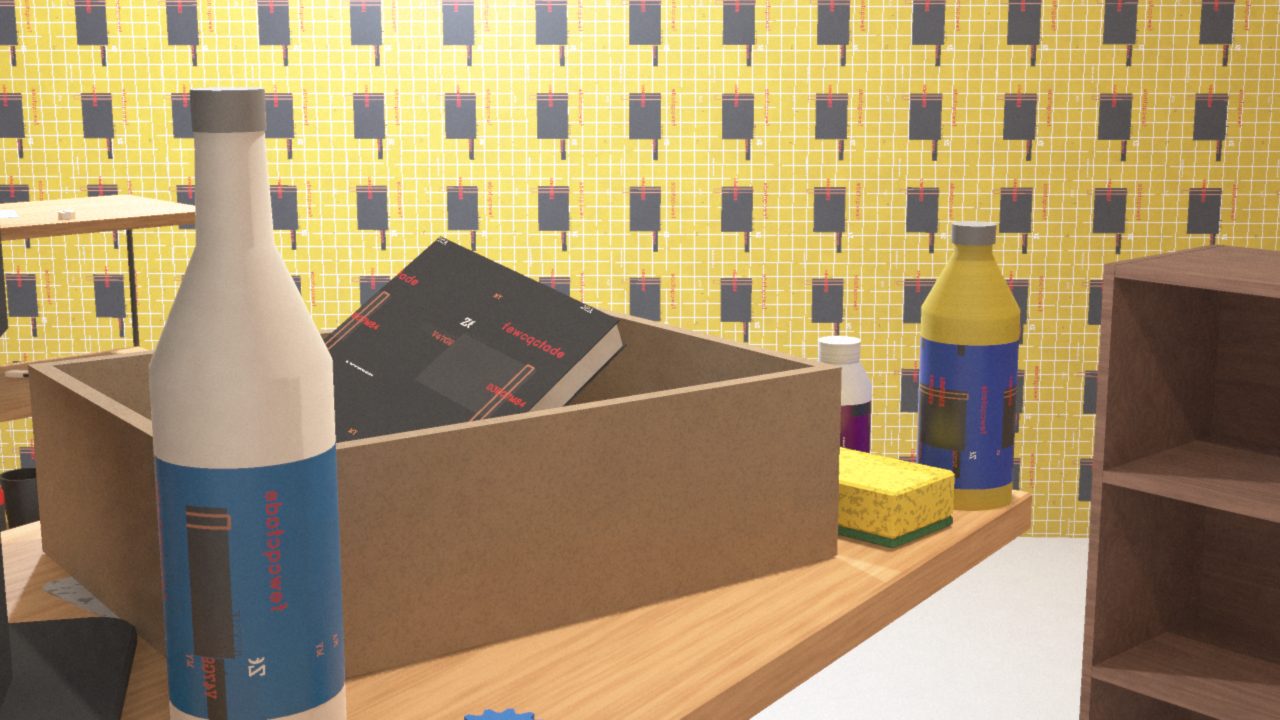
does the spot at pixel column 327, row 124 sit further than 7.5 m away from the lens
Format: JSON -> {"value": false}
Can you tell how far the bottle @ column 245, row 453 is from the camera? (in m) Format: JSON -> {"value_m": 0.67}
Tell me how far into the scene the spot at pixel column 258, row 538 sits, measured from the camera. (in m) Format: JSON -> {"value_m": 0.68}
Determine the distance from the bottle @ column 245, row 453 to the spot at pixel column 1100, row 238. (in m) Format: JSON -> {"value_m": 3.36}
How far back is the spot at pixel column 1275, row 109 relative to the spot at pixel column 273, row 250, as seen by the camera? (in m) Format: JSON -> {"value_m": 3.03}
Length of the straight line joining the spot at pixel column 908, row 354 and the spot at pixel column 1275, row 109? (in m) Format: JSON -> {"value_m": 0.98}
